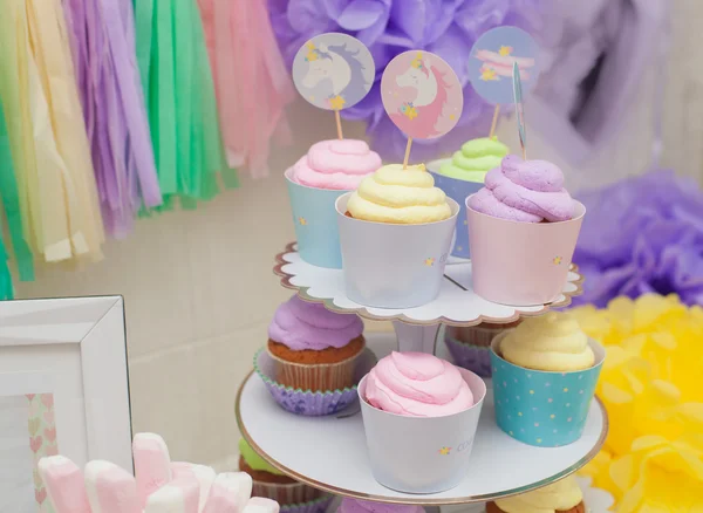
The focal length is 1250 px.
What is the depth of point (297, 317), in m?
0.856
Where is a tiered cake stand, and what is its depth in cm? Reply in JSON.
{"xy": [345, 430], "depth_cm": 85.2}
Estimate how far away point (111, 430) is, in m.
0.729
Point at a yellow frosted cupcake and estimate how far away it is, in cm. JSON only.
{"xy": [395, 237], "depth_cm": 76.6}
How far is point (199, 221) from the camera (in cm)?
100.6
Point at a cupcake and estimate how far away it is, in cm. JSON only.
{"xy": [523, 233], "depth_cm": 77.0}
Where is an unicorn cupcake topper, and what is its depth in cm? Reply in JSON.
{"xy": [421, 96], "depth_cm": 77.2}
